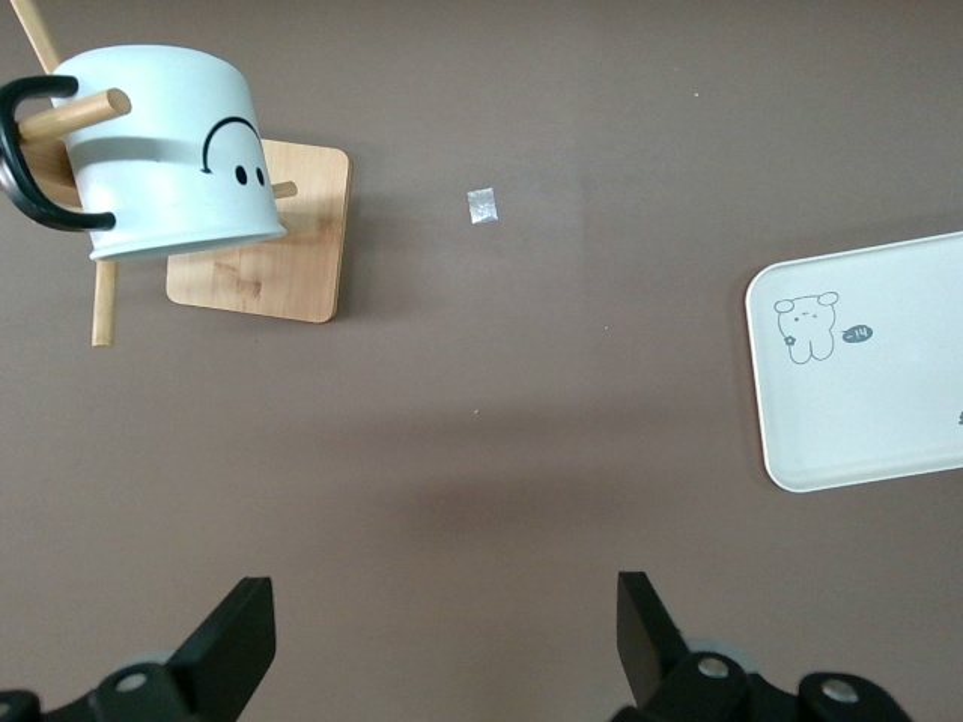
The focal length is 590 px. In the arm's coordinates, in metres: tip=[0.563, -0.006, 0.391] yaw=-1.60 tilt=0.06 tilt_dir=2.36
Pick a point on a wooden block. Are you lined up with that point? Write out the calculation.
Wooden block: pixel (286, 277)
Spot straight below the gripper: (493, 377)
Gap right in the image: about -0.191 m
Gap up in the image: about 0.099 m
Image right, in the arm's axes = (cos(yaw), sin(yaw)) = (cos(-1.60), sin(-1.60)) = (-0.029, -1.000)
Image up, in the arm's axes = (-sin(yaw), cos(yaw)) = (1.000, -0.029)
Move = gap right * image right + gap up * image up = -0.191 * (-0.029, -1.000) + 0.099 * (1.000, -0.029) = (0.105, 0.188) m
Target = tip + move = (0.563, -0.006) + (0.105, 0.188) = (0.668, 0.182) m
Distance to move = sqrt(0.105^2 + 0.188^2) = 0.215 m
Lined up (within 0.02 m)? 0.215 >= 0.02, so no
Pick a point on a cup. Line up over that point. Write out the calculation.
Cup: pixel (172, 179)
Spot straight below the gripper: (493, 377)
Gap right in the image: about -0.135 m
Gap up in the image: about 0.137 m
Image right, in the arm's axes = (cos(yaw), sin(yaw)) = (cos(-1.60), sin(-1.60)) = (-0.029, -1.000)
Image up, in the arm's axes = (-sin(yaw), cos(yaw)) = (1.000, -0.029)
Move = gap right * image right + gap up * image up = -0.135 * (-0.029, -1.000) + 0.137 * (1.000, -0.029) = (0.141, 0.131) m
Target = tip + move = (0.563, -0.006) + (0.141, 0.131) = (0.704, 0.125) m
Distance to move = sqrt(0.141^2 + 0.131^2) = 0.192 m
Lined up to begin with (within 0.02 m)? 0.192 >= 0.02, so no
